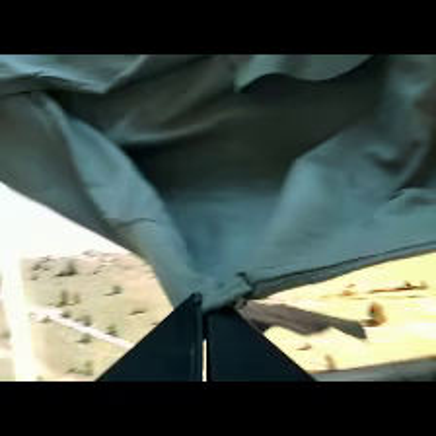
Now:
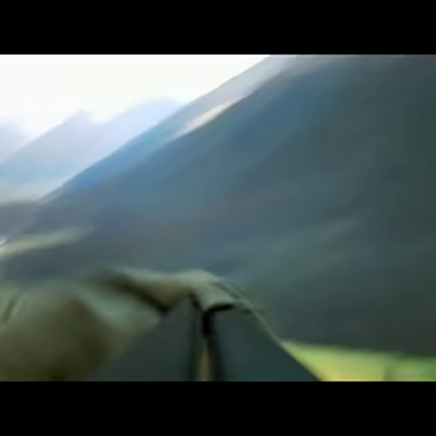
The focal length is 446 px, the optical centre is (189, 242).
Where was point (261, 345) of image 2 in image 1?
on the gripper
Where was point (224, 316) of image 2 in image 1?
on the gripper
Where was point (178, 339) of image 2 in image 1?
on the gripper
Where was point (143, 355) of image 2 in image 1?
on the gripper
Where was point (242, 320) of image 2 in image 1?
on the gripper
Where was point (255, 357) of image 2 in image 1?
on the gripper
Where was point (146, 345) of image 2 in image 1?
on the gripper
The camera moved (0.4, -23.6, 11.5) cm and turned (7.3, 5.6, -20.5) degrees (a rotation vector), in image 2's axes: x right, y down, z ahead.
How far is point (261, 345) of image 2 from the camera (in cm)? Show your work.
Match in image 1: it moves with the camera, so can't triangulate
Depth by eye: about 11.9 cm
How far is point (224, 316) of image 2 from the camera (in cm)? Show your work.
Match in image 1: it moves with the camera, so can't triangulate
Depth by eye: about 14.2 cm
